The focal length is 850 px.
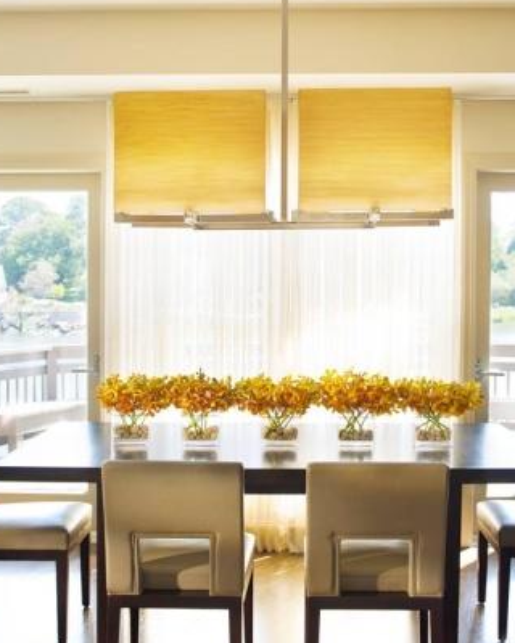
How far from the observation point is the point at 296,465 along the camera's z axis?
3.12 m

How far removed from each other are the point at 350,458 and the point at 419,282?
1.63 m

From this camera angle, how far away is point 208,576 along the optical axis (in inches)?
114

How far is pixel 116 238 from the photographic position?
4739mm

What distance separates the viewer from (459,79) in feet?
13.8

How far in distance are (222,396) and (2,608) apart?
1446 millimetres

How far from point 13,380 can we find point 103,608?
2.08 meters

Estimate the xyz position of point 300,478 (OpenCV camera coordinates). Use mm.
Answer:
(152, 557, 3047)

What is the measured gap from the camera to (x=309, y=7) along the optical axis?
407 cm

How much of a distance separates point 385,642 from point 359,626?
18 cm

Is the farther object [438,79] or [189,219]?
[438,79]

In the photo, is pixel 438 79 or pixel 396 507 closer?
pixel 396 507

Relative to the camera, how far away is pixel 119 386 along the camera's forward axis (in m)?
3.45

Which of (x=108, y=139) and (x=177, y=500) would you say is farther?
(x=108, y=139)

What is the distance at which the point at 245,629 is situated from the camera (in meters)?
3.27

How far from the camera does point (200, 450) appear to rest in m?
3.42

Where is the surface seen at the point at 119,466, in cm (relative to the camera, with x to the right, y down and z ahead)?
(-45, 48, 282)

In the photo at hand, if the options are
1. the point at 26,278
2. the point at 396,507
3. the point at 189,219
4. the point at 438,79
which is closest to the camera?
the point at 396,507

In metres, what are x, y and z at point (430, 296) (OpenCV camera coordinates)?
(0.95, -0.14, 4.64)

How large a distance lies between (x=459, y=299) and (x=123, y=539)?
250cm

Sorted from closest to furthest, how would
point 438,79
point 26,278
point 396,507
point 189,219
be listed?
point 396,507 → point 189,219 → point 438,79 → point 26,278

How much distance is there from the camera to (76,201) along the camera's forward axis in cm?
494

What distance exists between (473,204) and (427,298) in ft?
1.89
